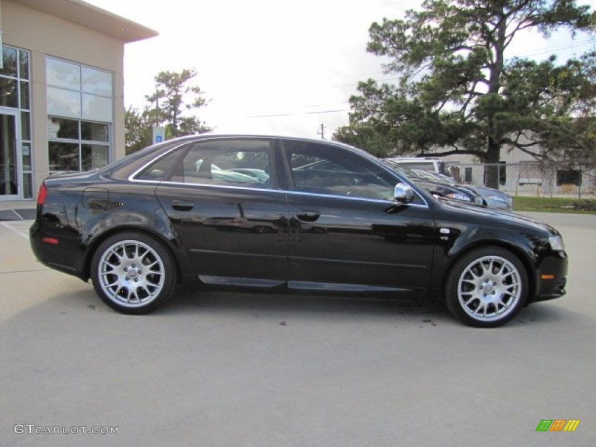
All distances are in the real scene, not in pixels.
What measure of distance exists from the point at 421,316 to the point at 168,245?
248cm

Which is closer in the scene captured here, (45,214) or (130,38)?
(45,214)

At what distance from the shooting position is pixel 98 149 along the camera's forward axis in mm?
19734

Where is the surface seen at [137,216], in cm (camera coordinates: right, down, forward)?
(-146, -7, 457)

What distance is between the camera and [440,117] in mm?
28172

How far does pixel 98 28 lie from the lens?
1889 cm

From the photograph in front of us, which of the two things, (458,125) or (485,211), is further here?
(458,125)

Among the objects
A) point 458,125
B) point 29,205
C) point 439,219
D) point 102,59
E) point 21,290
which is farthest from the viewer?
point 458,125

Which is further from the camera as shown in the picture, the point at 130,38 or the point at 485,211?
the point at 130,38

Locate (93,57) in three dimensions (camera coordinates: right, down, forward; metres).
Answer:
(-7.68, -6.23, 19.02)

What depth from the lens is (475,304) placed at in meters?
4.55

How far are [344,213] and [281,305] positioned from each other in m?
1.27

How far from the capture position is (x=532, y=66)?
2739cm

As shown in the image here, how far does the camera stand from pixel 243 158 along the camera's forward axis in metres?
4.75

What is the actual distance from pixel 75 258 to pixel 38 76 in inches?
590

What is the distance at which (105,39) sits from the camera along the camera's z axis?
19469 millimetres

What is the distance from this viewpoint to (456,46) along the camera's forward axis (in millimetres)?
29312

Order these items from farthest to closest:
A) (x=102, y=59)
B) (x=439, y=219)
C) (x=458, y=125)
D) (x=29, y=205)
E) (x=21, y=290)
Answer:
(x=458, y=125) > (x=102, y=59) > (x=29, y=205) > (x=21, y=290) > (x=439, y=219)

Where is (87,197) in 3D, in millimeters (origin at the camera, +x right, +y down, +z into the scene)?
(-1960, -246, 4691)

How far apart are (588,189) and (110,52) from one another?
20943mm

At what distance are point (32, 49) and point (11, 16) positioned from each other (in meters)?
1.12

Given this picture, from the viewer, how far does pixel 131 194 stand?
464 centimetres

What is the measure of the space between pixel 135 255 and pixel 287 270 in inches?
54.6
